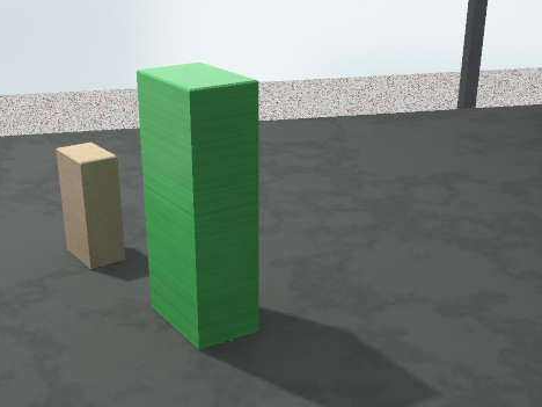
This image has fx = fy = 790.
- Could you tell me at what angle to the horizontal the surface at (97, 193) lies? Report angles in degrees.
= 90
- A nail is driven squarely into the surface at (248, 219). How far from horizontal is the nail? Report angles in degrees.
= 0
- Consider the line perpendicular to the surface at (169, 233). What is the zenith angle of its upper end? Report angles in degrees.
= 90
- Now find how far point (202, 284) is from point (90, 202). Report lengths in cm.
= 12.4
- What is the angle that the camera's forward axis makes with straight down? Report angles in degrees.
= 70
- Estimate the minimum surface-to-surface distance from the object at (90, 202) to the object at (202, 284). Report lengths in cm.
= 6.7
